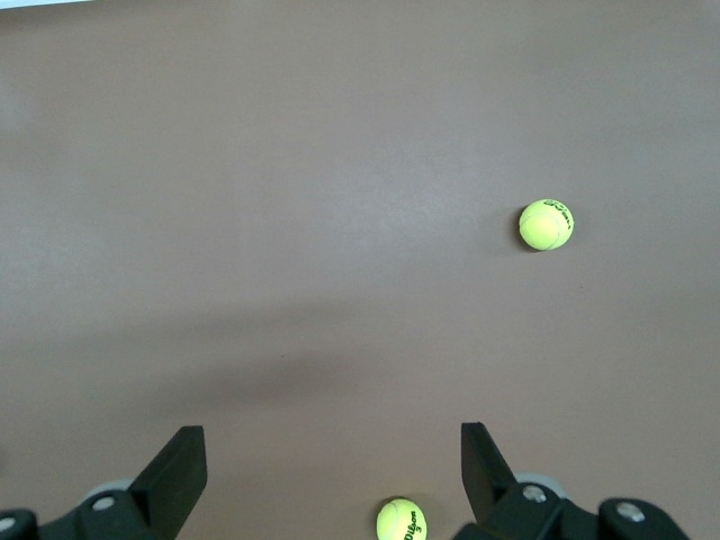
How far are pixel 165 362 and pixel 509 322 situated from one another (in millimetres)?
481

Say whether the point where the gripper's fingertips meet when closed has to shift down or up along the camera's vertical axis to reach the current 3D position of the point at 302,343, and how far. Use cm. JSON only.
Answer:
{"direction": "down", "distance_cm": 4.0}

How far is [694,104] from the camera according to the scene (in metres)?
0.604

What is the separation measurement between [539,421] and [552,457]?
0.058 meters

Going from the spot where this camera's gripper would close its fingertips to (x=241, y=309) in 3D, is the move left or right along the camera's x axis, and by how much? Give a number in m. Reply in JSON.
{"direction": "left", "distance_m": 0.156}

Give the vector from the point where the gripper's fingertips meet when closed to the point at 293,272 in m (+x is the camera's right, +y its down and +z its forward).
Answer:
(-0.084, -0.058, 0.434)

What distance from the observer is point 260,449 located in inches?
24.01

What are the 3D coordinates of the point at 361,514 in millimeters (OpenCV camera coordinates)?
(-1, 349, 621)

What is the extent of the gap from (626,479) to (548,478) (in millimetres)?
117

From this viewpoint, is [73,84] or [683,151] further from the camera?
[683,151]

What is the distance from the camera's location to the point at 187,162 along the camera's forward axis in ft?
1.911

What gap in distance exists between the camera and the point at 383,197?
597mm

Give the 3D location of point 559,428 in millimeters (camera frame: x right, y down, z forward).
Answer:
(285, 226, 625)

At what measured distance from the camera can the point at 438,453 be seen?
62.1 cm

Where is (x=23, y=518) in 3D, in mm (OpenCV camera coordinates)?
(-76, 55, 97)

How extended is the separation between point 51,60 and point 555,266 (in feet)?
2.408

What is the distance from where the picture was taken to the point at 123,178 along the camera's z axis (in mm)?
580

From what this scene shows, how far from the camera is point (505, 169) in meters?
0.600

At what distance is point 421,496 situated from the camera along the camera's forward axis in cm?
62.4

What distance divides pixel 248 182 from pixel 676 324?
2.099 ft

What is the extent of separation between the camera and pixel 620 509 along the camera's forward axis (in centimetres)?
9.6

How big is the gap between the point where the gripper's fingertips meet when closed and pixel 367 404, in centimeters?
46.7

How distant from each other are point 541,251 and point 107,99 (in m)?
0.625
